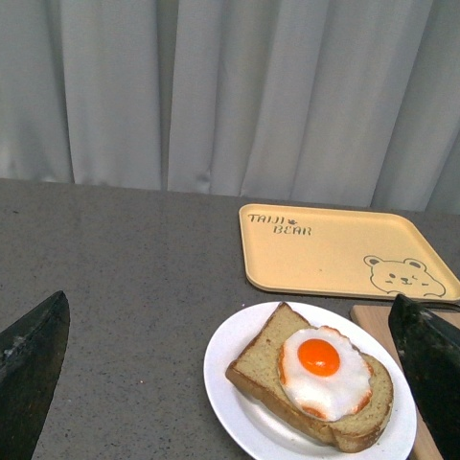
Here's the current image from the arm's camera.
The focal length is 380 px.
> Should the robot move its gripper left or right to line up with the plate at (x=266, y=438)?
right
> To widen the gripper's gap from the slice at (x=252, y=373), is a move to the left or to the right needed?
left
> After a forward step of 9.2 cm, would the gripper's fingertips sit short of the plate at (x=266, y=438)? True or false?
True
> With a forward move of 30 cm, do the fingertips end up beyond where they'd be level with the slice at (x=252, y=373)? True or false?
True
